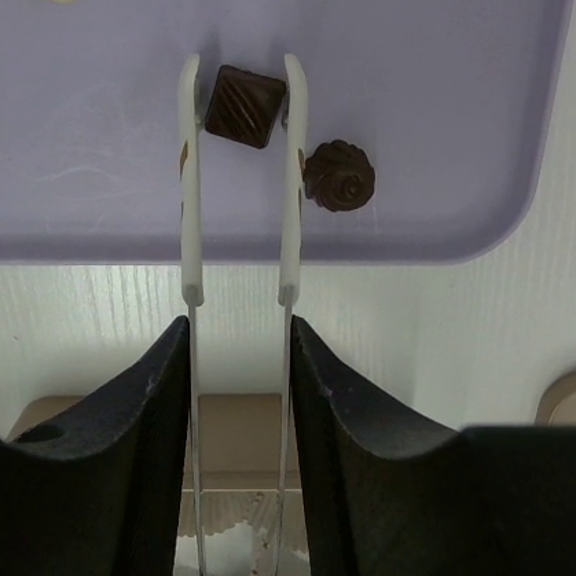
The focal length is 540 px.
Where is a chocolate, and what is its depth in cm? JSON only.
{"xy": [338, 172], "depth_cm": 20.9}
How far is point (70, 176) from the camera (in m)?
0.226
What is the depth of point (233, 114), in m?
0.203
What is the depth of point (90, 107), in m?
0.216
